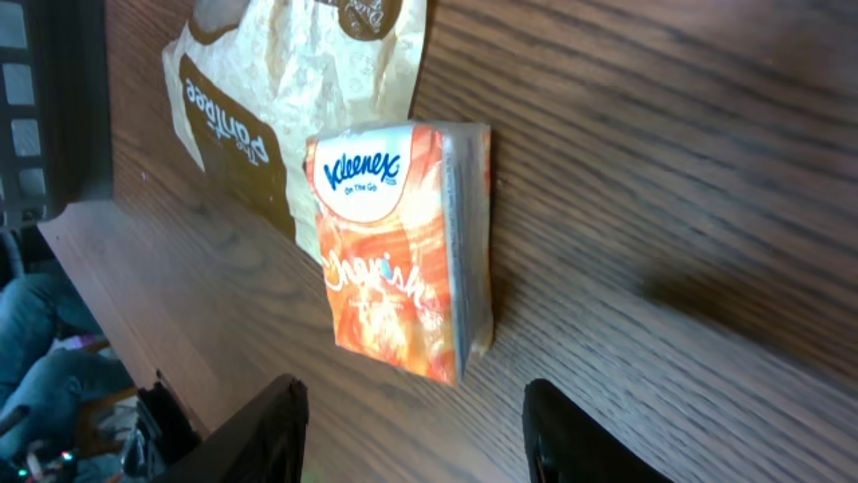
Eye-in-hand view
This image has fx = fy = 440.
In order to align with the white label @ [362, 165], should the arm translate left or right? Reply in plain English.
I'd say left.
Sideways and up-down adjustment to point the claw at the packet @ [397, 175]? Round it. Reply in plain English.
Move 1 cm left and 4 cm up to align with the packet @ [397, 175].
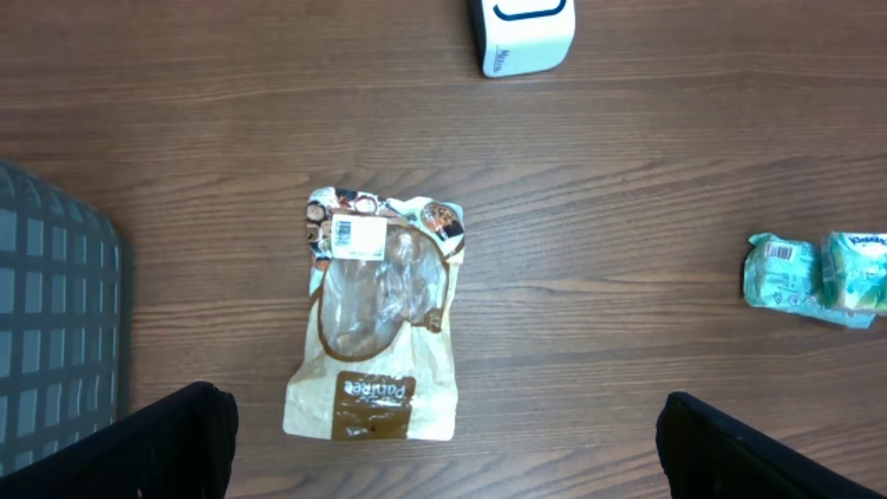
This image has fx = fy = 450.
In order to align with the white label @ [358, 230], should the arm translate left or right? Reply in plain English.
I'd say left.
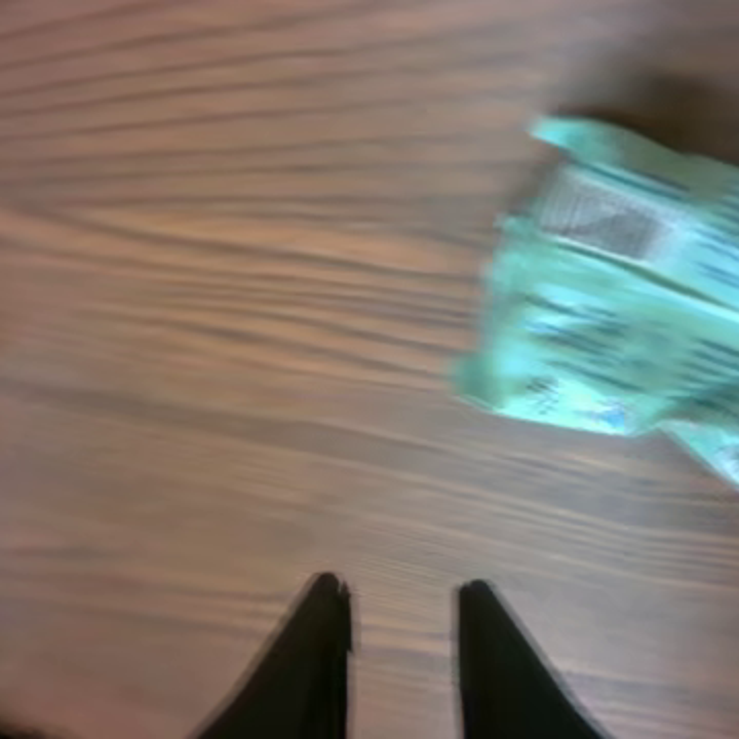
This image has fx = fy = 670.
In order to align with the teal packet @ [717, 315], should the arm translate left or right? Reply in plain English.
I'd say right.
